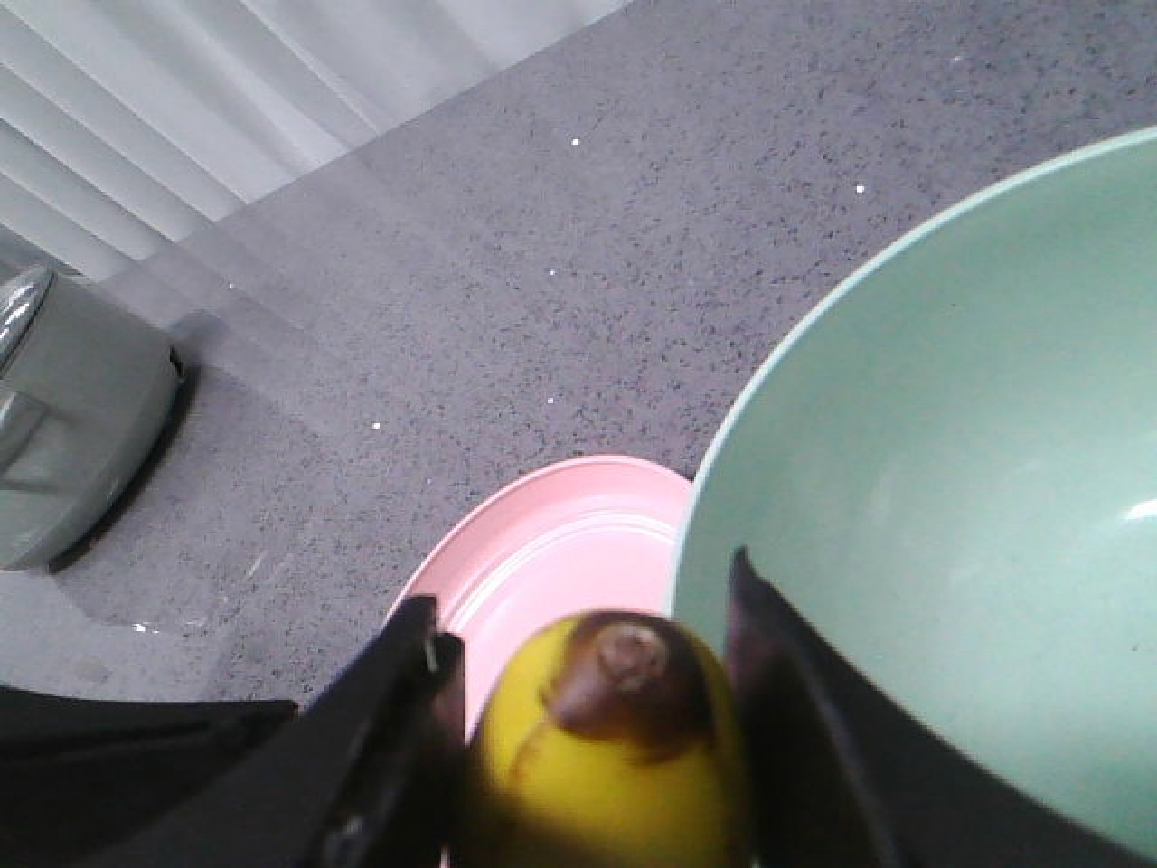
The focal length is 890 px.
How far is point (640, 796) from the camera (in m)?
0.086
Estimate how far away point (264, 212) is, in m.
0.951
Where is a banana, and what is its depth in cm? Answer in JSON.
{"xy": [604, 754], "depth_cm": 8.6}
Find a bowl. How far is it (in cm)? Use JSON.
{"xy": [933, 465], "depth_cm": 24.8}
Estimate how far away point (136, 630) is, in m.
0.615
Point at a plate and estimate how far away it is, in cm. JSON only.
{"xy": [575, 537], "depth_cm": 37.5}
